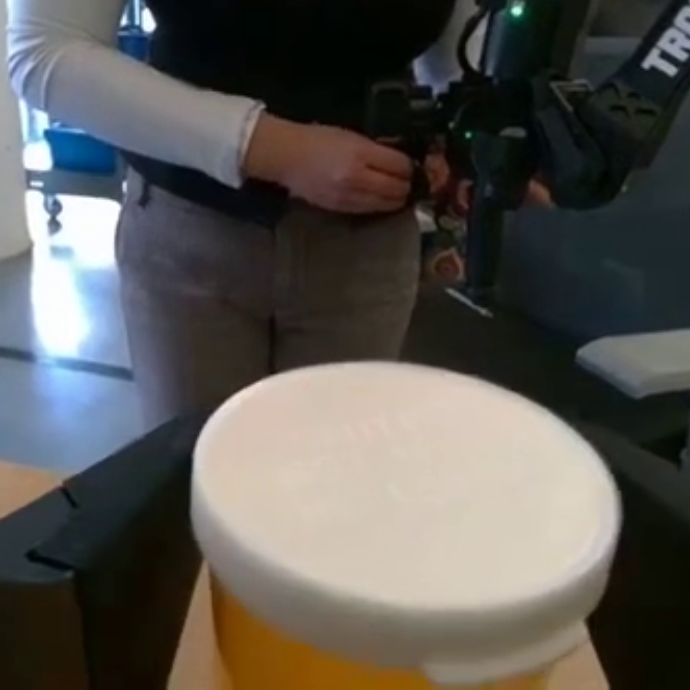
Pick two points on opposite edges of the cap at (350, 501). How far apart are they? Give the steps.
Physical size: about 4.5 cm
Edge pixels: (195, 460), (606, 571)
Size in the image = sqrt((606 - 195)^2 + (571 - 460)^2) = 426 px
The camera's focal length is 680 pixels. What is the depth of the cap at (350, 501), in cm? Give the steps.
Distance from the camera = focal length * physical size / size in the image = 680 * 4.5 / 426 = 7.2 cm
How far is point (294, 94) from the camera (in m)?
0.547
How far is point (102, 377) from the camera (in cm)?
185.8
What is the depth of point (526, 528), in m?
0.071
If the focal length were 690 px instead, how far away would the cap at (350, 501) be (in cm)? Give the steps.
Distance from the camera = focal length * physical size / size in the image = 690 * 4.5 / 426 = 7.3 cm
